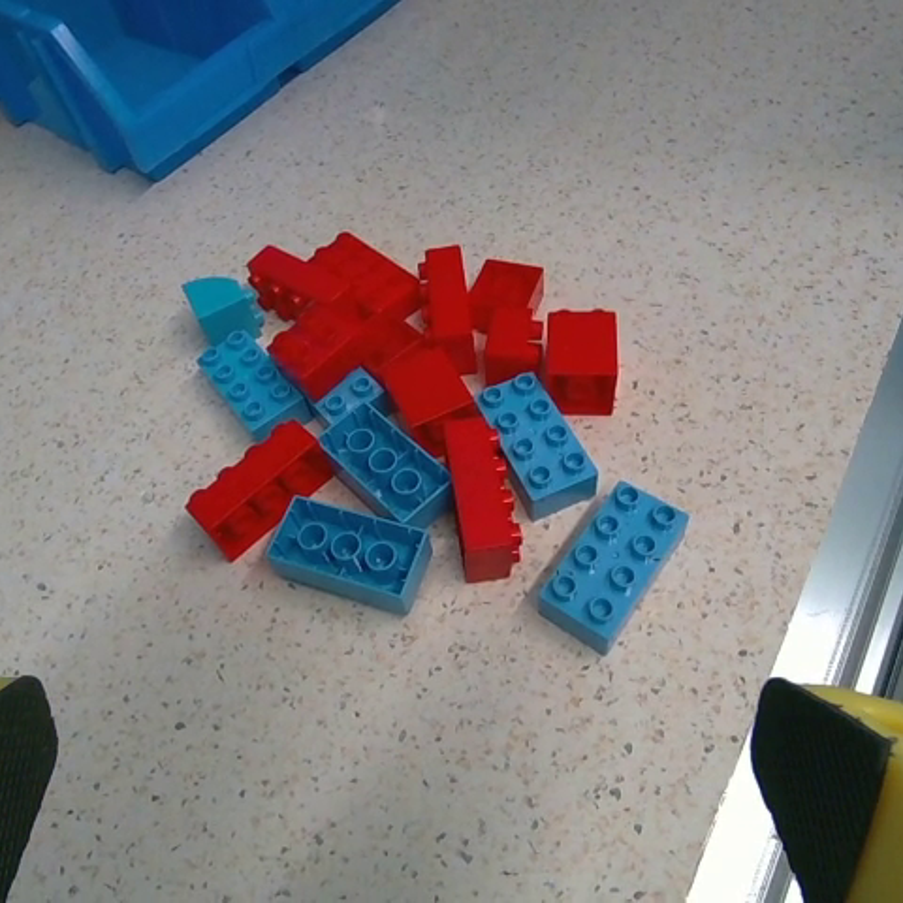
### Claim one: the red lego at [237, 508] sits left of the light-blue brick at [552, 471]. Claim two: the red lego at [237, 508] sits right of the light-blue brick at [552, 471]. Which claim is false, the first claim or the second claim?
The second claim.

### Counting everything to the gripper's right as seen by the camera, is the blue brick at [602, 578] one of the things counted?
Yes.

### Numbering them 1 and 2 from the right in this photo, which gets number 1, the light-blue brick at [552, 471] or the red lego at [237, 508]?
The light-blue brick.

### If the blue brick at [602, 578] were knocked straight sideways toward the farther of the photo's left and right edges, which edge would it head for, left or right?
Left.

